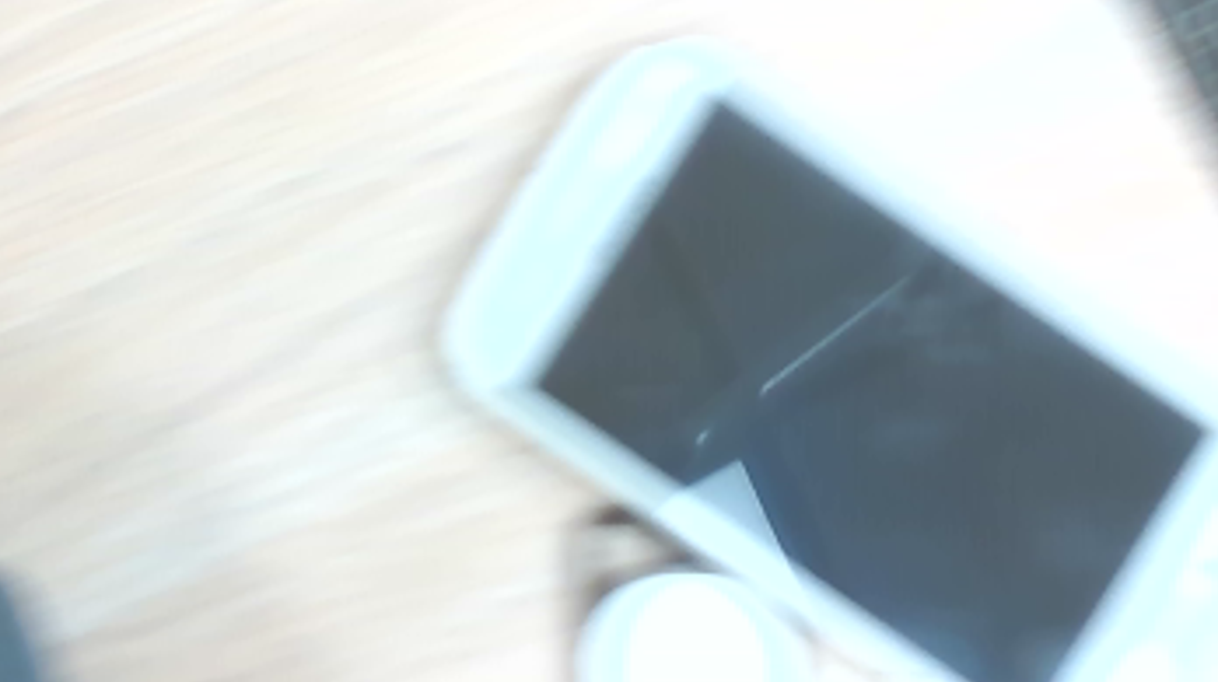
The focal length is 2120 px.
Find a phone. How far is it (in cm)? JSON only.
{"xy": [1013, 501], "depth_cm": 34.2}
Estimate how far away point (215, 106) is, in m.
0.34
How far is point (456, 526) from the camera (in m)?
0.34
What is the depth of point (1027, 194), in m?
0.35
